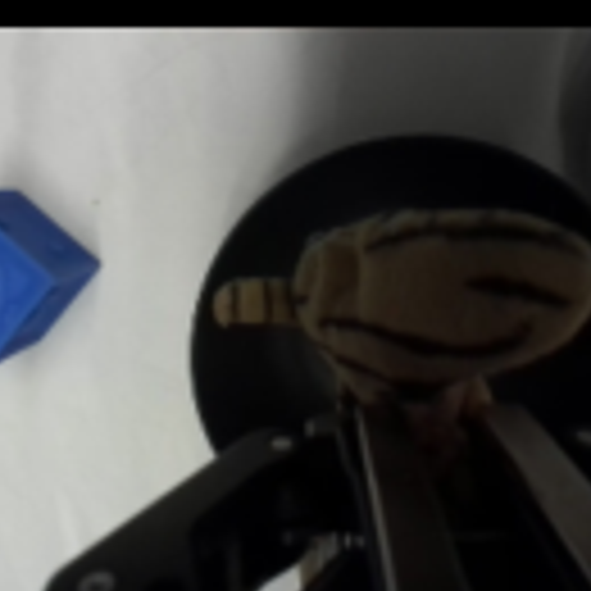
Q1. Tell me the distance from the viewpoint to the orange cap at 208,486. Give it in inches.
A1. I don't see the orange cap anywhere in the frame.

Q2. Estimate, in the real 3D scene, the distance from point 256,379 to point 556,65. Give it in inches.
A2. 7.8in

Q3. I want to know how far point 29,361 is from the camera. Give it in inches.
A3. 11.2in

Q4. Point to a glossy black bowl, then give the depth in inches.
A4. 238,375, 9.6in

